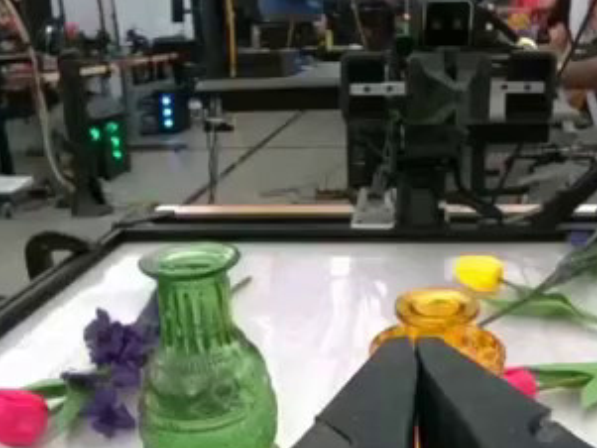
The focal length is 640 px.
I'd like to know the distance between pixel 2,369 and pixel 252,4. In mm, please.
Approximately 971 mm
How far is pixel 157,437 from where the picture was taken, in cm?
Approximately 31.6 cm
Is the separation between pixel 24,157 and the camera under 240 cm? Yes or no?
No
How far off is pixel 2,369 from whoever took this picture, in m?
Approximately 0.511 m
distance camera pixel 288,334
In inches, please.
Approximately 21.4 in
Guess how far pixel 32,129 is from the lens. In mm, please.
Approximately 4939 mm
